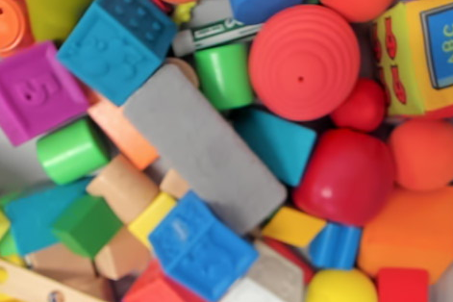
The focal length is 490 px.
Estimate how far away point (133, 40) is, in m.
0.315
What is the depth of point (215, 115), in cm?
33.8
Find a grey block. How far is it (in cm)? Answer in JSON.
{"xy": [201, 146], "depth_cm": 34.4}
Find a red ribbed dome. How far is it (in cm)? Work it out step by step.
Pixel: (304, 62)
Opposite edges: (304, 4), (304, 120)
Size in the image = 120 - 4 = 116 px
True size: about 7.8 cm
Distance = focal length * true size / size in the image = 490 * 7.8 / 116 = 32.9 cm
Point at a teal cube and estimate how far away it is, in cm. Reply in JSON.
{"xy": [117, 38], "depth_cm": 31.6}
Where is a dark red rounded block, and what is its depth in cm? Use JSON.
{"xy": [345, 177], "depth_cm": 35.6}
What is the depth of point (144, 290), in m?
0.391
